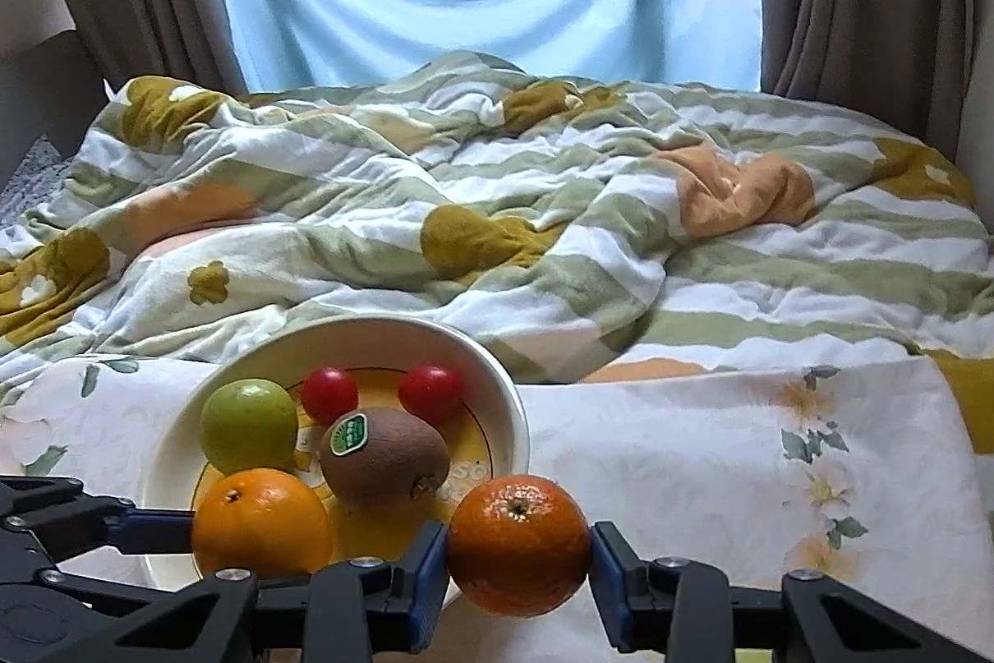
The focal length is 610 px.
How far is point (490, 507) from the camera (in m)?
0.131
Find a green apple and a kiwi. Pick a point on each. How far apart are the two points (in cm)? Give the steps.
Green apple: at (248, 416), depth ≈ 27.1 cm
Kiwi: at (380, 458), depth ≈ 25.0 cm
Offset in the image plane ≈ 7.2 cm
Depth offset = 27.1 - 25.0 = 2.1 cm
Straight-line distance = sqrt(offset in the image plane^2 + depth offset^2) = sqrt(7.2^2 + 2.1^2) = 7.5 cm
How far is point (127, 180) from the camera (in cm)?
91.9
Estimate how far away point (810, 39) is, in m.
0.968
